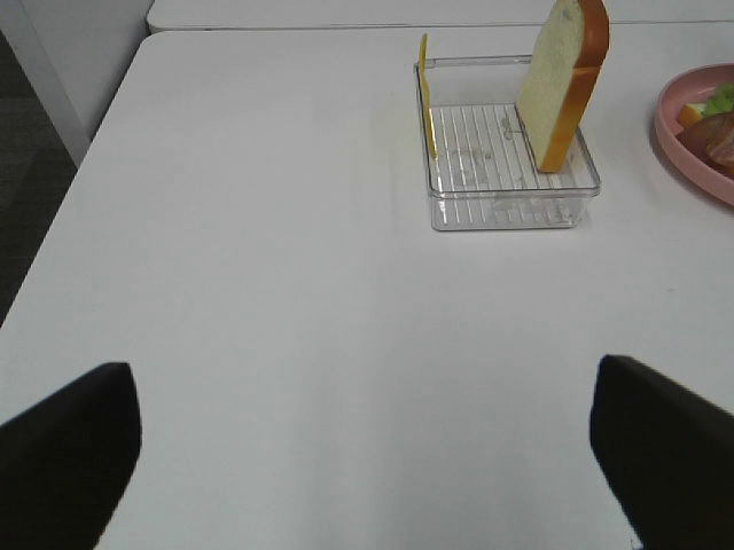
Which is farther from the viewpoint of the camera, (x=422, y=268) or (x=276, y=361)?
(x=422, y=268)

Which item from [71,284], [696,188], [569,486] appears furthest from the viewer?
[696,188]

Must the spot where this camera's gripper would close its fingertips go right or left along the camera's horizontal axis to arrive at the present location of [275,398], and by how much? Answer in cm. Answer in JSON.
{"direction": "left", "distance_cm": 6.0}

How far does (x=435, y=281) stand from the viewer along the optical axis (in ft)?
1.45

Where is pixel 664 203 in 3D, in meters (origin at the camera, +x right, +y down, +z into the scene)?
(0.259, -0.040, 0.494)

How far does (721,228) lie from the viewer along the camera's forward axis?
47.4 centimetres

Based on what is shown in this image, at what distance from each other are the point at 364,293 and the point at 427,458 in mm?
133

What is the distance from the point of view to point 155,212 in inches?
19.49

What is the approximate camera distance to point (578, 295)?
1.419 ft

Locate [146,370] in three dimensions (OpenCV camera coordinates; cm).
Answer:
(-15.2, 8.4, 39.6)

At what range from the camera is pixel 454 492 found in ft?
1.12

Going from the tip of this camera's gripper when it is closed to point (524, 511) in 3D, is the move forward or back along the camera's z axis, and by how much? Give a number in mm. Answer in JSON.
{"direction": "forward", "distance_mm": 212}

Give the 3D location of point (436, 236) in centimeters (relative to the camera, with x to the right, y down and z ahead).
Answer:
(6.0, -1.1, 47.3)

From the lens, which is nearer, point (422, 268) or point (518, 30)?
point (422, 268)

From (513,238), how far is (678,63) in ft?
1.11

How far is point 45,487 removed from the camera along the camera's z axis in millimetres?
87

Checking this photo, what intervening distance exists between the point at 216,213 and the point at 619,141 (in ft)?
1.26

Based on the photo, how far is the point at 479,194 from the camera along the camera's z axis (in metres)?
0.45

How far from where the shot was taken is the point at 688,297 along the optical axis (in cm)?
42.9

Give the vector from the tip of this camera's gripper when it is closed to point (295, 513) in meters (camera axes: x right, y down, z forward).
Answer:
(-0.041, 0.123, 0.213)

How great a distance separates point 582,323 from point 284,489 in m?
0.24

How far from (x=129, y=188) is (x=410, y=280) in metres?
0.27

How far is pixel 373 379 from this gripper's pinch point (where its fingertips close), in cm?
27.4

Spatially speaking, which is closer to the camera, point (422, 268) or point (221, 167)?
point (422, 268)

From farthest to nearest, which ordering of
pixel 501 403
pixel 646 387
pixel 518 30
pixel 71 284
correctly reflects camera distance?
pixel 518 30 > pixel 71 284 > pixel 501 403 > pixel 646 387

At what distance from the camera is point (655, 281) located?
440 millimetres

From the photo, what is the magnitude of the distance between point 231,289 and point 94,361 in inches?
4.16
